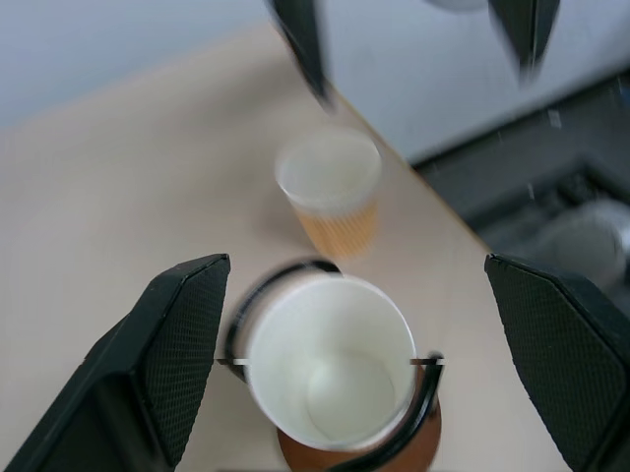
I'd like to know the distance between point (587,346) and point (553,334). I need it in millimeters. A rough figure will do. Digits only. Answer: 9
Which one is deeper in the image, point (442,459) or point (276,317)? Answer: point (442,459)
So how far away from us is point (587,346) in this picture, in millimeters? A rough figure will do. Digits only. Answer: 65
How far from the camera would you say point (553,334) is, in millimeters? A rough figure will do. Digits only. Answer: 74
